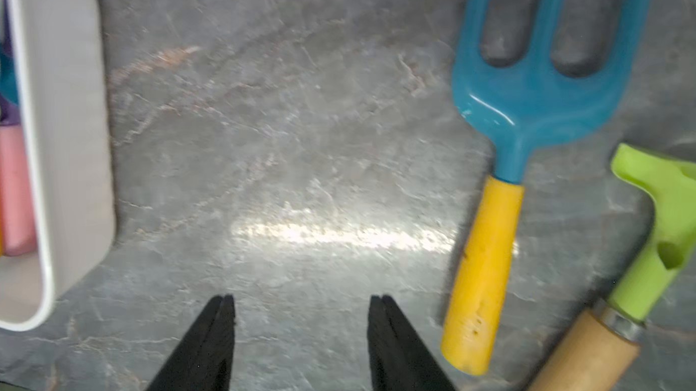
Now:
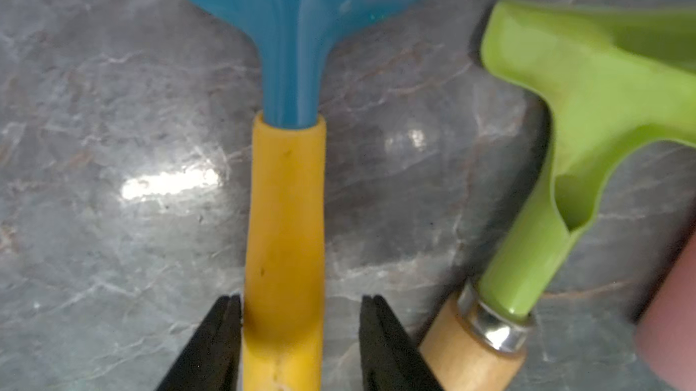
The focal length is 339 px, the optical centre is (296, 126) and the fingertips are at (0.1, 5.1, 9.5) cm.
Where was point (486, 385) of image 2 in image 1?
[612, 357]
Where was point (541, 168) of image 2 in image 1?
[649, 234]
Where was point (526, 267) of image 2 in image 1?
[639, 287]
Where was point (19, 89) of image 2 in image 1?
[375, 146]
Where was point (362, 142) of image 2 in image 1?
[538, 200]
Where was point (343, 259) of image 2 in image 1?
[516, 267]
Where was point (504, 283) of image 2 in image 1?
[624, 295]
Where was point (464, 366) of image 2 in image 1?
[597, 344]
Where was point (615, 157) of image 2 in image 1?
out of view
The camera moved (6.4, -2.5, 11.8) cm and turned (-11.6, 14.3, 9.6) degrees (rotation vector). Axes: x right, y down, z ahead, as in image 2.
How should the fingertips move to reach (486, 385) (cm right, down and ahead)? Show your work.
Same point in image 1: (612, 357)
Lens distortion: small
With the camera's turn undone = (612, 357) rotated by (11.6, -14.3, -9.6) degrees = (483, 205)
Parallax in y = 205 − 385 = -180 px
Pixels from centre = 205 − 126 = 79 px
Depth = (focal length × move down − pixels from centre × move ahead) / parallax = (339 × (-2.5) − 79 × 11.8) / (-180) = (-847.5 − 932.2) / (-180) = -1779.7 / (-180) = 9.9 cm
Right of the camera ≈ 5.5 cm
Down from the camera ≈ 7.1 cm
From the fingertips = (right, down, depth) − fingertips = (5.5, 7.1, 9.9) − (0.1, 5.1, 9.5) = (5.4, 2.0, 0.4) cm
Would closing now pinch that exact spot? no
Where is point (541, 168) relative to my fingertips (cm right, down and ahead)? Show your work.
Same point in image 1: (649, 234)
Lens distortion: small, but non-square pixels can throw off triangulation
Estimated depth ≈ 9.6 cm
Right of the camera = (x − centre x) × depth / focal length = (541 − 296) × 9.6 / 339 = 6.9 cm
Down from the camera = (y − centre y) × depth / focal length = (168 − 126) × 9.6 / 339 = 1.2 cm
From the fingertips = (right, down, depth) − fingertips = (6.9, 1.2, 9.6) − (0.1, 5.1, 9.5) = (6.8, -3.9, 0.1) cm
Would closing now pinch that exact spot? no
